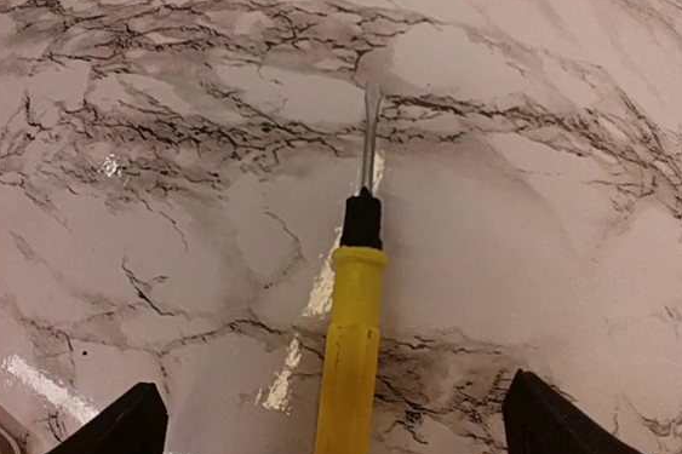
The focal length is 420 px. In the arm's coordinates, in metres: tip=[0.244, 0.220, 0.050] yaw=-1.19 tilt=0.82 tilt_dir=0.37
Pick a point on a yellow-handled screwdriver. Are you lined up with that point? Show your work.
Yellow-handled screwdriver: pixel (343, 435)
Going straight down, the gripper lands at: (333, 394)
Gap right in the picture: about 0.003 m
Gap up in the picture: about -0.013 m
Picture right, in the arm's axes = (cos(yaw), sin(yaw)) = (cos(-1.19), sin(-1.19)) = (0.372, -0.928)
Picture up, in the arm's axes = (-sin(yaw), cos(yaw)) = (0.928, 0.372)
Move = gap right * picture right + gap up * picture up = 0.003 * (0.372, -0.928) + (-0.013) * (0.928, 0.372) = (-0.011, -0.008) m
Goal = tip + move = (0.244, 0.220) + (-0.011, -0.008) = (0.233, 0.212) m
Length of the move = sqrt((-0.011)^2 + (-0.008)^2) = 0.014 m
Lined up (within 0.02 m)? 0.014 < 0.02, so yes
